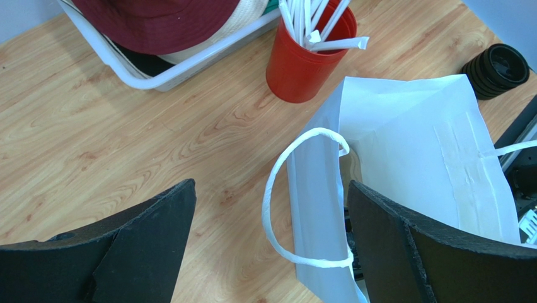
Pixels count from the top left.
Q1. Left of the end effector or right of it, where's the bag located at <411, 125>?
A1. right

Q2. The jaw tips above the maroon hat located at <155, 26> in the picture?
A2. no

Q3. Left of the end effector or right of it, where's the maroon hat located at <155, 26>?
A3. left

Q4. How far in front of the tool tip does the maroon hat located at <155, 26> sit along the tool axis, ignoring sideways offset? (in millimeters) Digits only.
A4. 268

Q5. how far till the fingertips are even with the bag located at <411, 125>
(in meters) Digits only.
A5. 0.144

